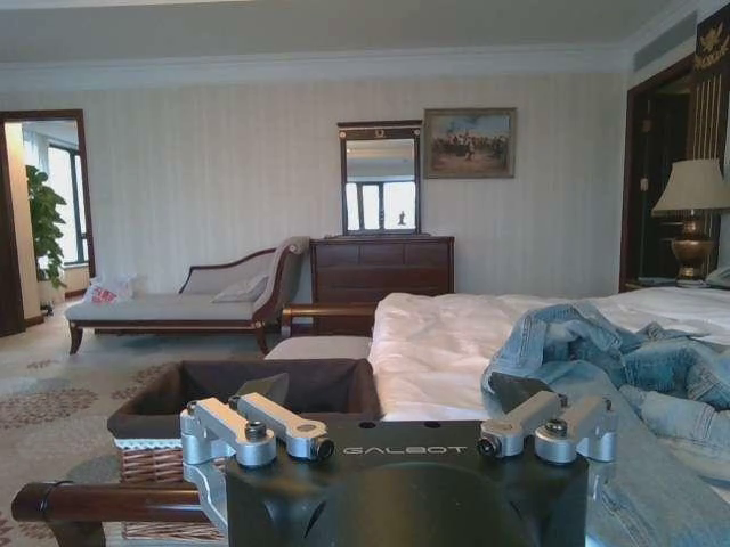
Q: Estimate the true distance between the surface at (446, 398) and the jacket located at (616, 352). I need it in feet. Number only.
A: 1.0
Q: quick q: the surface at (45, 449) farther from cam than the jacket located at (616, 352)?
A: yep
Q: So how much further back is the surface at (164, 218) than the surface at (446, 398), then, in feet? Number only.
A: 11.0
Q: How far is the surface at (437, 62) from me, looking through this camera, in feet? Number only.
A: 13.1
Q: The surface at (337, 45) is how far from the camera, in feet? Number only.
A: 12.5
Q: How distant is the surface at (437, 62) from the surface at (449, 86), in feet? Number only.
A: 0.8
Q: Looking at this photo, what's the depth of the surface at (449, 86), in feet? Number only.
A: 13.1
